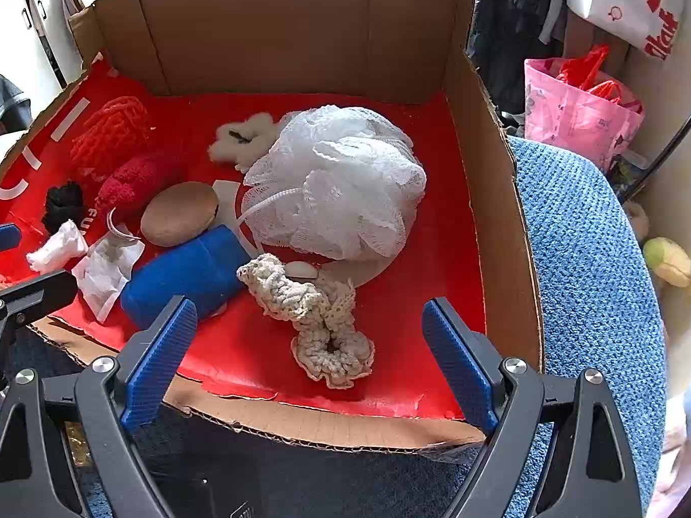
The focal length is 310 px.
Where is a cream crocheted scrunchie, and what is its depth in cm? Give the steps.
Pixel: (315, 317)
Edge pixels: (294, 328), (354, 286)
Size in the image = √((354 − 294)² + (328 − 286)²) = 73 px
True size ≈ 3.2 cm
Distance from the camera = focal length × true size / size in the image = 310 × 3.2 / 73 = 13.6 cm
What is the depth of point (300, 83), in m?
0.254
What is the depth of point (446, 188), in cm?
18.2
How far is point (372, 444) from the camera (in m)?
0.080
